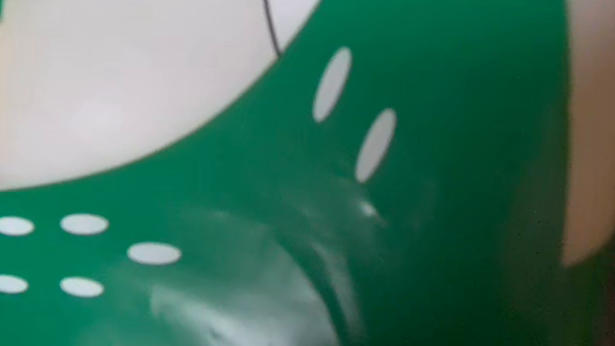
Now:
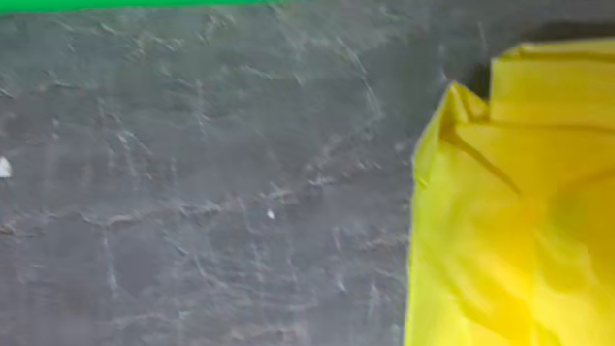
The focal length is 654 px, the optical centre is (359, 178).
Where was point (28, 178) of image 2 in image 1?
out of view
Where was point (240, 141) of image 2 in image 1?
out of view
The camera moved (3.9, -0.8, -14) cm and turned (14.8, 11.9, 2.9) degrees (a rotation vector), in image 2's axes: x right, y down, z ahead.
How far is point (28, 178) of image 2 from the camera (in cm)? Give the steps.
Same point in image 1: out of view, so can't triangulate
Depth by eye ≈ 28.4 cm
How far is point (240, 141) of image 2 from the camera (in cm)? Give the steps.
Same point in image 1: out of view, so can't triangulate
Depth by eye ≈ 26.0 cm
